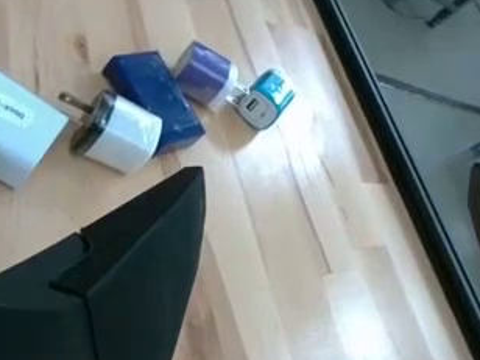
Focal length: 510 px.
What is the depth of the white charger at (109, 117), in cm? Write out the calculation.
Real size ≈ 3.4 cm
Edges: (93, 159), (118, 95)
Size in the image = √((118 − 93)² + (159 − 95)²) = 69 px
Depth = focal length × real size ÷ size in the image = 510 × 3.4 ÷ 69 = 25.1 cm
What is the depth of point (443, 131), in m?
2.906
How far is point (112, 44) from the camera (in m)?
0.317
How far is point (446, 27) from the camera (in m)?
4.078
